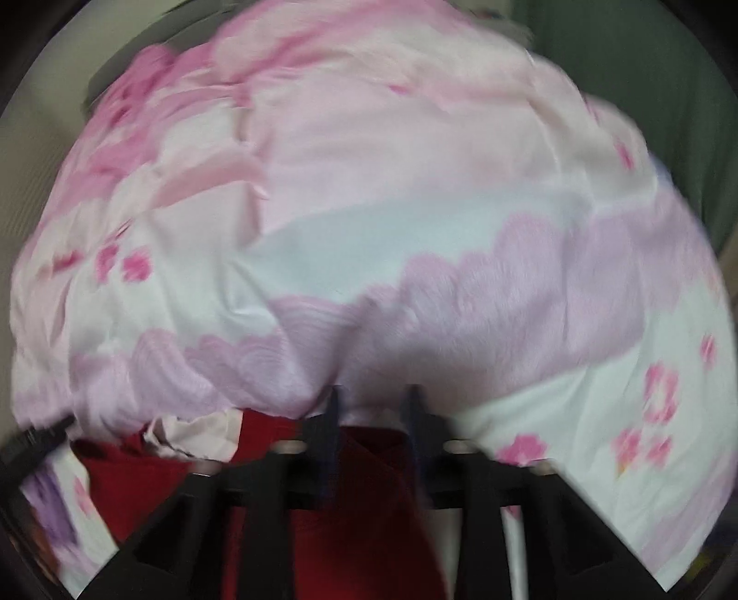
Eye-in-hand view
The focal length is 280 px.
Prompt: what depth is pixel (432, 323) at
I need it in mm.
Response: approximately 141 mm

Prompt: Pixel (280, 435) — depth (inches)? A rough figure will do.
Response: approximately 7 in

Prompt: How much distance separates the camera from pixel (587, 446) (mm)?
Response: approximately 170 mm

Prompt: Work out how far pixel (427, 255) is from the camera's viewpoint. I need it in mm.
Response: approximately 140 mm

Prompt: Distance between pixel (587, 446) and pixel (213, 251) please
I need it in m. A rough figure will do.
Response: approximately 0.33 m

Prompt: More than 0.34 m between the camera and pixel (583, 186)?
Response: no

